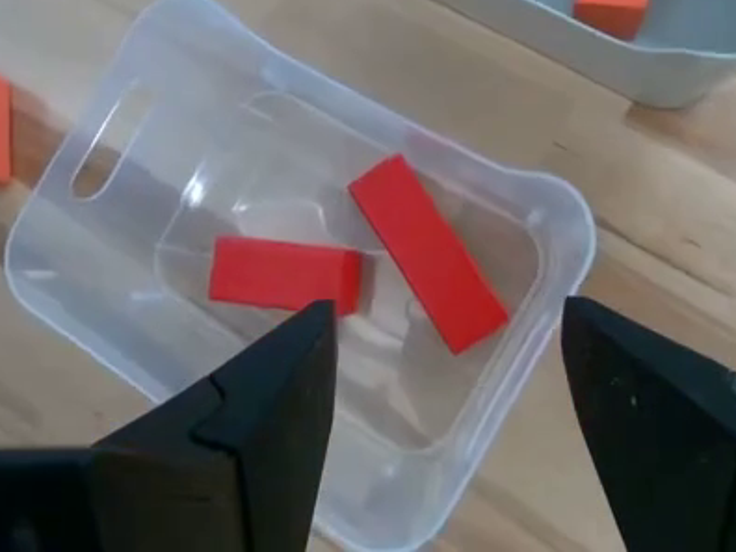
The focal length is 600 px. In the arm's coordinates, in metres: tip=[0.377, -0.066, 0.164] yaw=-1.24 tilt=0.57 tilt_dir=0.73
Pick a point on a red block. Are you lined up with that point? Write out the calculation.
Red block: pixel (469, 313)
Spot straight below the gripper: (510, 318)
Gap right in the picture ≈ -0.017 m
Gap up in the picture ≈ 0.002 m
Picture right, in the arm's axes = (cos(yaw), sin(yaw)) = (cos(-1.24), sin(-1.24)) = (0.325, -0.946)
Picture up, in the arm's axes = (-sin(yaw), cos(yaw)) = (0.946, 0.325)
Move = gap right · picture right + gap up · picture up = -0.017 · (0.325, -0.946) + 0.002 · (0.946, 0.325) = (-0.004, 0.017) m
Goal = tip + move = (0.377, -0.066) + (-0.004, 0.017) = (0.373, -0.049) m
Distance to move = √((-0.004)² + 0.017²) = 0.017 m
Lined up (within 0.02 m)? 0.017 < 0.02, so yes
